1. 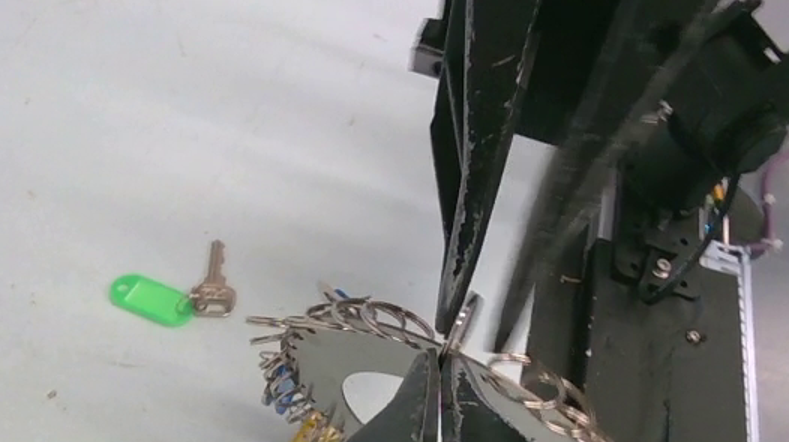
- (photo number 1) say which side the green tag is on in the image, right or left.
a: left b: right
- a
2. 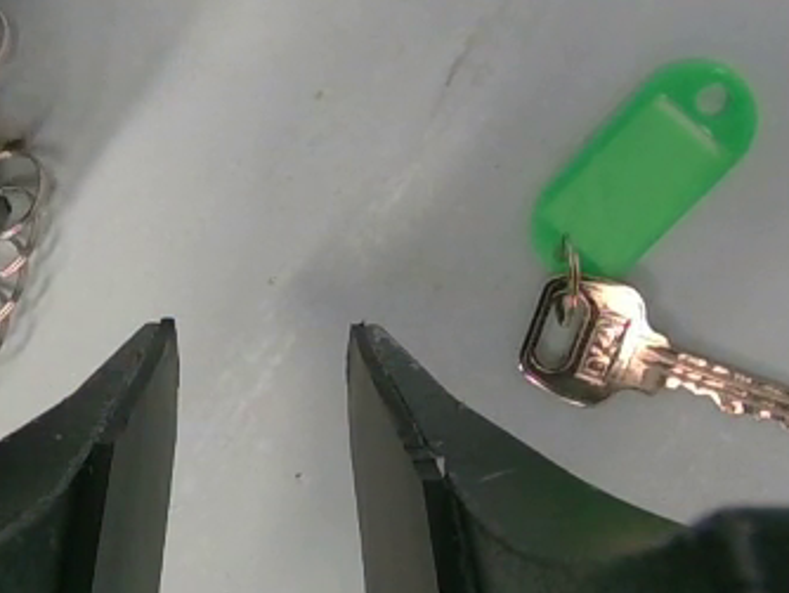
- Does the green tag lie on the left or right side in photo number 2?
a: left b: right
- b
